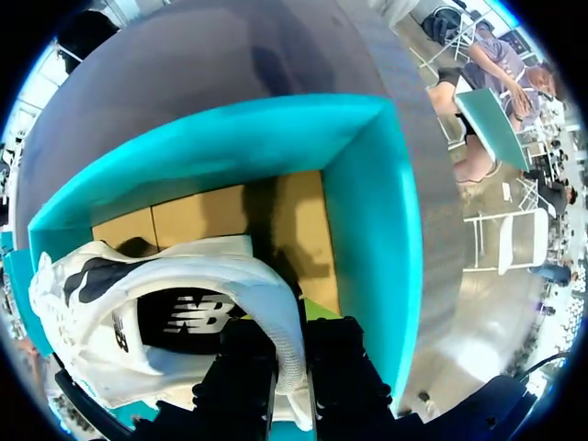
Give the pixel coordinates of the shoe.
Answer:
[165,311]

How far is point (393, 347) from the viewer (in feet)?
0.328

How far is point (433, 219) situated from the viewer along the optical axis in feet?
0.773

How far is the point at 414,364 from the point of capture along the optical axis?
248 millimetres

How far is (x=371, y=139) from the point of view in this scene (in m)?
0.096

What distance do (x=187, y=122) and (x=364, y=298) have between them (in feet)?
0.556

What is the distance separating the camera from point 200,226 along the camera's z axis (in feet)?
0.655

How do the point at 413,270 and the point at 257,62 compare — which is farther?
the point at 257,62

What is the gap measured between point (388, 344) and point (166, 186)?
0.715 feet

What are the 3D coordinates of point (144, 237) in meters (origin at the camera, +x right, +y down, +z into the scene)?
(-0.185, 0.016, 0.191)

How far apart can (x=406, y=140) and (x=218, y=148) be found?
0.841 feet

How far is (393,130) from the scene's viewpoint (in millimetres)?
78

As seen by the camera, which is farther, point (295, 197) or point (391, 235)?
point (295, 197)

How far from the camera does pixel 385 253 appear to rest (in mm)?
107

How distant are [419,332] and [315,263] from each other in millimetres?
240

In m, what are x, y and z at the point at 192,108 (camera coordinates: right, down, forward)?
(-0.132, -0.152, 0.197)

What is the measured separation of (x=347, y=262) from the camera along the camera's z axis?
175mm

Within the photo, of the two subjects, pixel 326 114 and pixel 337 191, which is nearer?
pixel 326 114
